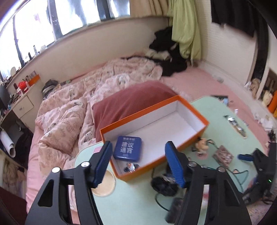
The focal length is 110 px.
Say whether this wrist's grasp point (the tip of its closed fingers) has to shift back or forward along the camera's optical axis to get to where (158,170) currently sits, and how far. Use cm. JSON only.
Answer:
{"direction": "forward", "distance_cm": 9.8}

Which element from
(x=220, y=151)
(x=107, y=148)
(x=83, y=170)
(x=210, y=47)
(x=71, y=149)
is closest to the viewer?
(x=83, y=170)

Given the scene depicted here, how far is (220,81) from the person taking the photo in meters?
0.768

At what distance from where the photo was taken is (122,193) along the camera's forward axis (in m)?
0.200

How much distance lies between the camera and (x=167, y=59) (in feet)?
3.590

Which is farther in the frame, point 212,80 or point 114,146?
point 212,80

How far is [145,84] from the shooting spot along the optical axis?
1.357 ft

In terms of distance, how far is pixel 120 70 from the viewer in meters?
0.923

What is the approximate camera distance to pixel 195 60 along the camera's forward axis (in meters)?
1.001

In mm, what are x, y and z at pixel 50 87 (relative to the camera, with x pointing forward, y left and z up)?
(927, 1053, 345)

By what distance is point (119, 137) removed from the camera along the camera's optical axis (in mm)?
285

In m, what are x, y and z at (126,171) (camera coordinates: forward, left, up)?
(0.236, 0.029, -0.135)

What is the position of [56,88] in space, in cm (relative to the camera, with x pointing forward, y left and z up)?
(96.0, 96.8, 32.8)

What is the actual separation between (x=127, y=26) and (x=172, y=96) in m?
1.169

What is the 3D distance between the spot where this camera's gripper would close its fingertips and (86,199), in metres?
0.096

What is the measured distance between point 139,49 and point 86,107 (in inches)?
41.72

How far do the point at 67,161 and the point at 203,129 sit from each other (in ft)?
1.700

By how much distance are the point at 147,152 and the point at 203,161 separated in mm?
151

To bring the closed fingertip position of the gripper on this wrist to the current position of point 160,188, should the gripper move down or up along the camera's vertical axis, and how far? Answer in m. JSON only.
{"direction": "down", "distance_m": 0.116}

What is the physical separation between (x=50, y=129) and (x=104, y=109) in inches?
16.61

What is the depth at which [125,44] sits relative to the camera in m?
1.090

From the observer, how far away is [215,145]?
0.238 meters

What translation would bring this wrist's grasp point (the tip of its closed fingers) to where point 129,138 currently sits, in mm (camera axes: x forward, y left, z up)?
(144, 22, -25)

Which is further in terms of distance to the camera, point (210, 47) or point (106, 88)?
point (210, 47)

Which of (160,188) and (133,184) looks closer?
(160,188)

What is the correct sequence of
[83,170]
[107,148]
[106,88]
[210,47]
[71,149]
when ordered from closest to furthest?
1. [83,170]
2. [107,148]
3. [71,149]
4. [106,88]
5. [210,47]

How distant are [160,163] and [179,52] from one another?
1216 mm
